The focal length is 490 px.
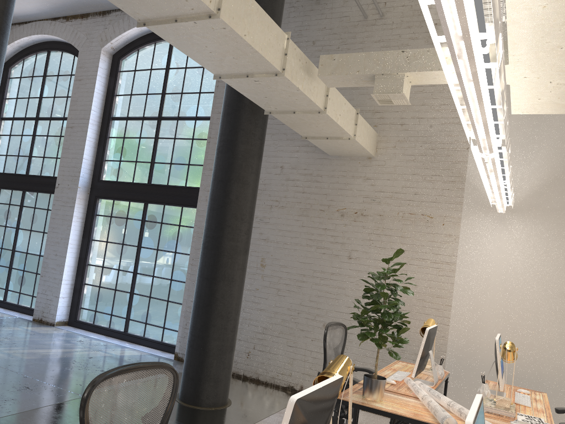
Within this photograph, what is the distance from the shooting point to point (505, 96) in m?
2.23

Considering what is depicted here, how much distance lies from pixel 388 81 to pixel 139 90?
5.80 metres

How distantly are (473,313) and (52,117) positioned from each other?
804 centimetres

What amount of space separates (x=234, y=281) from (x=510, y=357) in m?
2.71

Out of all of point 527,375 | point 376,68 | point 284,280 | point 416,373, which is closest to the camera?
point 376,68

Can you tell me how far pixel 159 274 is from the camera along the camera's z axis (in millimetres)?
7633

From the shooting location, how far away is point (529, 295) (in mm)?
5096

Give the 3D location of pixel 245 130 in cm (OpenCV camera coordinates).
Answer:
(-39, -95, 525)

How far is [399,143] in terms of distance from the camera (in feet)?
19.4

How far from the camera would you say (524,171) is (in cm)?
526

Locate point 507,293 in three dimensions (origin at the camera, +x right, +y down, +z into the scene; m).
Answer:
(2.38, 0.78, 5.19)

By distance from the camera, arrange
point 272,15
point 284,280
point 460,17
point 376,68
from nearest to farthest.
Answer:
point 460,17
point 376,68
point 272,15
point 284,280

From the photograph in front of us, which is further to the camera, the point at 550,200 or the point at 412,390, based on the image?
the point at 550,200

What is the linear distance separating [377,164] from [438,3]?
4.70m

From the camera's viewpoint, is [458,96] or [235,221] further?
[458,96]

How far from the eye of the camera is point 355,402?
330 centimetres

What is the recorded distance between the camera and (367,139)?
567 centimetres

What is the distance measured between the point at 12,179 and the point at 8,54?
8.43 feet

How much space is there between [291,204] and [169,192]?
2.27 meters

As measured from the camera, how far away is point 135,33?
825 cm

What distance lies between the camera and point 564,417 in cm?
482

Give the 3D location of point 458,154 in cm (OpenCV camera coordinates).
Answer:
(201, -74, 558)

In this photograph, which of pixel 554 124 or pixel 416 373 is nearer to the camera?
pixel 416 373
